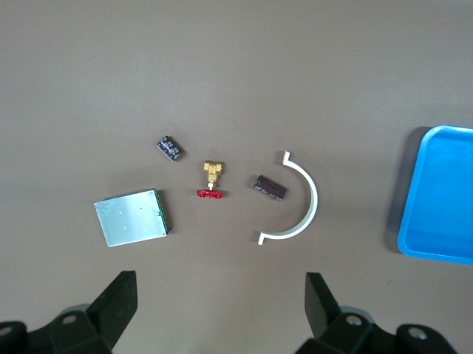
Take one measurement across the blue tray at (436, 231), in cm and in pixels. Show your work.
Physical span ~ 26.0 cm
Edge pixels: (435, 127), (435, 259)
Span in pixels = 259 - 127 = 132 px
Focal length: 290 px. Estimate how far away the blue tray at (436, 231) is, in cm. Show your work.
Distance from the camera = focal length * physical span / span in pixels = 290 * 26.0 / 132 = 57.1 cm
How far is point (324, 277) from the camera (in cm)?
62.2
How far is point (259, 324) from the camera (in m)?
0.650
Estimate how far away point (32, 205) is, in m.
0.622
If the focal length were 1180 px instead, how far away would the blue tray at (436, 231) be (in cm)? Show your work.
Distance from the camera = focal length * physical span / span in pixels = 1180 * 26.0 / 132 = 232.4 cm
